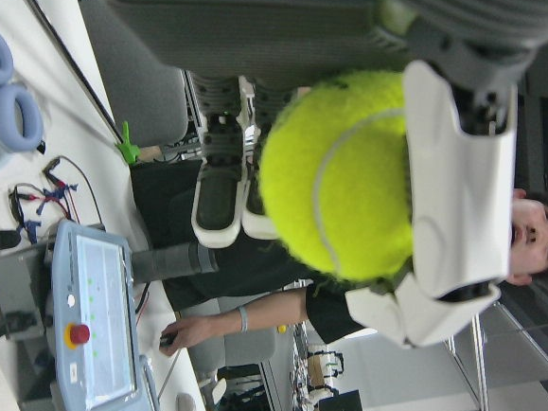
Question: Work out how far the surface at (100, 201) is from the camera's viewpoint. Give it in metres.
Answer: Estimated at 0.928 metres.

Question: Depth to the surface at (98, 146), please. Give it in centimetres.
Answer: Depth: 96.4 centimetres.

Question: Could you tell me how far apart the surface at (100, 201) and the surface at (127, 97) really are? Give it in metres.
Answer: About 0.385 metres.

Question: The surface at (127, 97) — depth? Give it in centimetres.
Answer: I'd estimate 118.5 centimetres.

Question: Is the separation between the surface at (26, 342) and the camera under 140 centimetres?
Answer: yes

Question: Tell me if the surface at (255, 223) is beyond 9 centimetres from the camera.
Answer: yes

